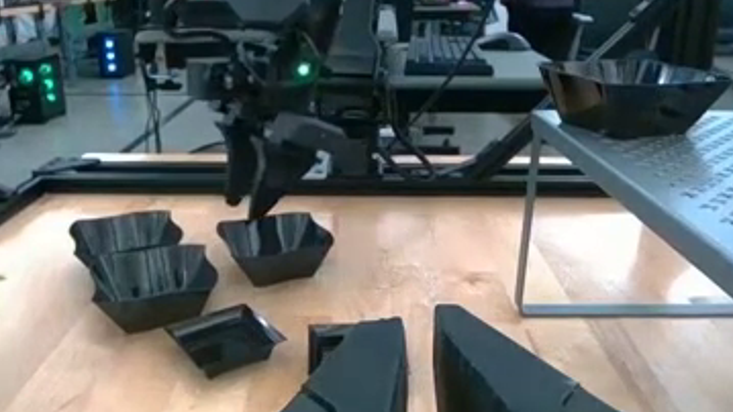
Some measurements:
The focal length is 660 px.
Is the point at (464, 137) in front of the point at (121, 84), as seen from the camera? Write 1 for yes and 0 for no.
1
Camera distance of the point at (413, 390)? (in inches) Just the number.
16.1
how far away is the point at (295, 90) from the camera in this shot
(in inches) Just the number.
21.4
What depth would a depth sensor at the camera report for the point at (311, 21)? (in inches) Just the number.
20.5
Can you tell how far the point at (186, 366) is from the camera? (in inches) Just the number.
17.0
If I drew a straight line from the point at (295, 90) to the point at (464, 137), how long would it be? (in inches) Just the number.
24.0
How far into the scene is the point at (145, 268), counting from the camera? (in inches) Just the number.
19.4
